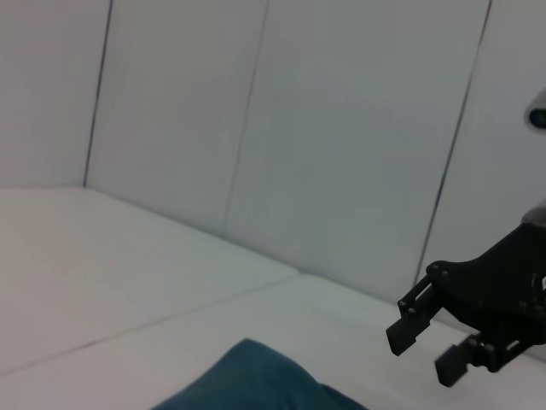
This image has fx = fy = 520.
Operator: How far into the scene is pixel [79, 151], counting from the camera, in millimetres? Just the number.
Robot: 1159
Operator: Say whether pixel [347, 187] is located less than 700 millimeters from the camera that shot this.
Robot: No
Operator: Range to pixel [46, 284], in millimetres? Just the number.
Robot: 631
